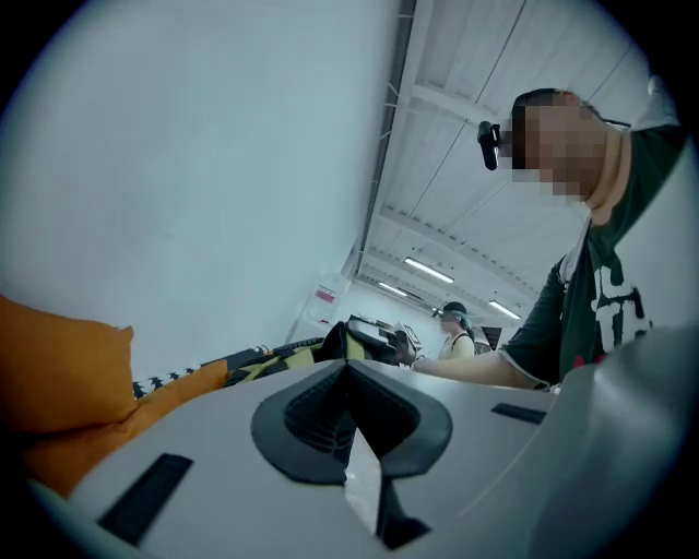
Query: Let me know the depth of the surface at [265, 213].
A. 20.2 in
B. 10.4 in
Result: A.
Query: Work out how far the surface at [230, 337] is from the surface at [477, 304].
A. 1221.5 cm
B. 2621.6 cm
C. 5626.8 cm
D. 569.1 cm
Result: D.
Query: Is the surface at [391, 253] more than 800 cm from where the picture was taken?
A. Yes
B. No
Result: B.
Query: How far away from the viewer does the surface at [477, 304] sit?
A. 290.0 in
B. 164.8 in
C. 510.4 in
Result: B.
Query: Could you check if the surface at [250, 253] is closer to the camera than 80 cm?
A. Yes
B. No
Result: A.
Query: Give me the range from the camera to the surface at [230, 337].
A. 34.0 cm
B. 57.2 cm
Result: B.
